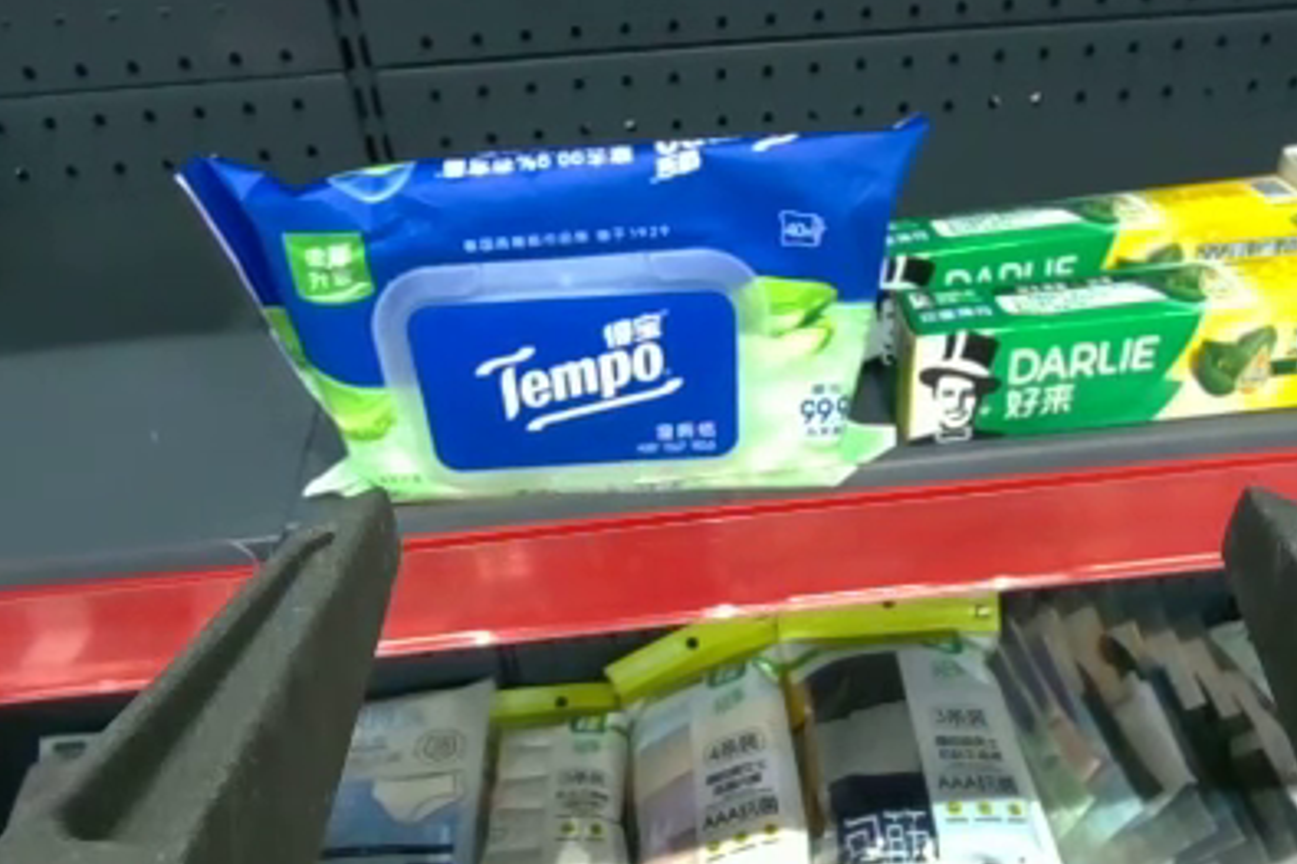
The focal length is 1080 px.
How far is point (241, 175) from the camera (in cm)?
29.9
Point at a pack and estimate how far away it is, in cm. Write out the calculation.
Location: (569, 320)
Endpoints: (275, 333), (875, 302)
Span in pixels = sqrt((875 - 275)**2 + (333 - 302)**2) = 601 px
True span ~ 18.9 cm
Depth = focal length * true span / span in pixels = 1080 * 18.9 / 601 = 34.0 cm
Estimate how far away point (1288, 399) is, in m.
0.413
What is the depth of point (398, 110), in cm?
54.9
